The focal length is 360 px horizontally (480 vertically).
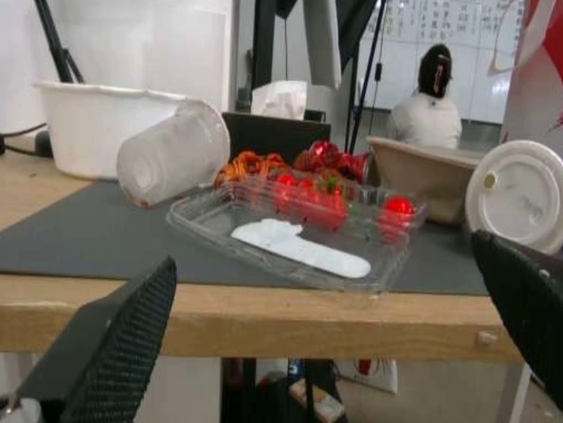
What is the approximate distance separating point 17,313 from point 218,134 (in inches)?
11.16

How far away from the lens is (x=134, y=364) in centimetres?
8.9

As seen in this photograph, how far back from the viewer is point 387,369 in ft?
4.57

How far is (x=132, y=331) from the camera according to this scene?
8.8cm

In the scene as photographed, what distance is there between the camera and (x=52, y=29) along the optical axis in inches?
25.48

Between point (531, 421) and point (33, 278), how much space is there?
168.4cm

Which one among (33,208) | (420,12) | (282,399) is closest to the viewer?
(33,208)

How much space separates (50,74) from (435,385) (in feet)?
5.10

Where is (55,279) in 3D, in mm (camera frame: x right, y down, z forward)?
(-135, 31, 214)

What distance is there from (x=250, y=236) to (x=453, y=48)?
2800 millimetres

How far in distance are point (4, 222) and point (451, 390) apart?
1599 millimetres

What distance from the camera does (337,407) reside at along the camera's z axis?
3.790 feet

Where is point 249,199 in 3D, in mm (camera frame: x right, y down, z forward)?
(-31, -9, 367)

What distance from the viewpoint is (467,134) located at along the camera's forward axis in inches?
119.21

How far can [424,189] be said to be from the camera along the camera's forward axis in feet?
1.36

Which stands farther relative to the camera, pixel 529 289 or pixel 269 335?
pixel 269 335

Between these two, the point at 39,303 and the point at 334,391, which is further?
the point at 334,391

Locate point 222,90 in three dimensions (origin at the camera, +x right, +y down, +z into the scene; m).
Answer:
(-0.122, -0.190, 0.761)

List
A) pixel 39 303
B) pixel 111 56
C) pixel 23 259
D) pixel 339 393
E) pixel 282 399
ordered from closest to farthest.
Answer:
pixel 39 303 → pixel 23 259 → pixel 111 56 → pixel 282 399 → pixel 339 393

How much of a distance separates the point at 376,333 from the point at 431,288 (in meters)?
0.07

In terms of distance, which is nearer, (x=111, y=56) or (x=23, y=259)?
(x=23, y=259)

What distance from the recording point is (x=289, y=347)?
202 millimetres

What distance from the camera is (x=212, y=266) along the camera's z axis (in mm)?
247
